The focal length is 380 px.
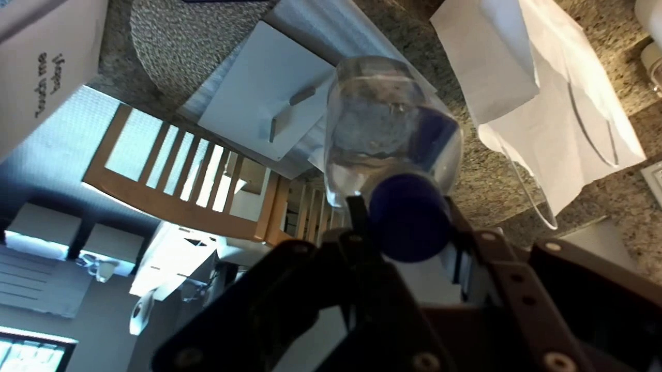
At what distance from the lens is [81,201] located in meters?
2.919

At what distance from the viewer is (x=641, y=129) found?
0.900 m

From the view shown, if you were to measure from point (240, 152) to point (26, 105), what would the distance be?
407 millimetres

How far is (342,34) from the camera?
62.9 centimetres

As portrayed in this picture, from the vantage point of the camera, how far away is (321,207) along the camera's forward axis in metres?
1.286

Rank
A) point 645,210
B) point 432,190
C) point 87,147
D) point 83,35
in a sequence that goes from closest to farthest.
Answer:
point 432,190, point 83,35, point 645,210, point 87,147

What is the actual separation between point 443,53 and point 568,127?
28.2 centimetres

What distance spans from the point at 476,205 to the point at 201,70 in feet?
2.556

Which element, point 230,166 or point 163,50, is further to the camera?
point 230,166

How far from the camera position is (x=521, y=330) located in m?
0.078

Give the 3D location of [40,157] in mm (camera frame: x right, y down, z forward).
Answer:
(-1928, -194, 2493)

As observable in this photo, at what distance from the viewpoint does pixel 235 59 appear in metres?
0.689

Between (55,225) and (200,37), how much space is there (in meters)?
3.045

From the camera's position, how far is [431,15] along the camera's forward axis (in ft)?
2.344

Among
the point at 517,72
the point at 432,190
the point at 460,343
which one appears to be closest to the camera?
the point at 460,343

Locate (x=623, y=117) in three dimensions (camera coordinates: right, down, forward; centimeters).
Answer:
(38.0, -9.2, 49.7)

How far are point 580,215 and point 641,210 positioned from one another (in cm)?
12.5

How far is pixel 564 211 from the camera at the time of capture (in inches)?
38.23

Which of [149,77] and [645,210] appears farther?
[645,210]

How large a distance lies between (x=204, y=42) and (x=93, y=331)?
3.448 meters

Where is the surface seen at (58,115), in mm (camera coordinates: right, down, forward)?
(-1570, -408, 2167)

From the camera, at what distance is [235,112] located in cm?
77.9

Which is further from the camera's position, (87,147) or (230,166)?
(87,147)
